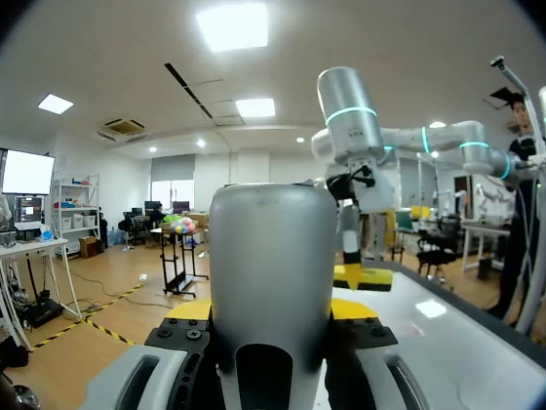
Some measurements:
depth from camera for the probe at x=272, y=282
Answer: roughly 0.07 meters
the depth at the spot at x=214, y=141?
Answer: roughly 4.48 meters
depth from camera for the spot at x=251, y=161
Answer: roughly 4.95 meters
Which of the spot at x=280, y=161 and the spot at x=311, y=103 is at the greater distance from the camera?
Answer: the spot at x=280, y=161
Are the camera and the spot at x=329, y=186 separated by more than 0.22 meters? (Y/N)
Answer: Y
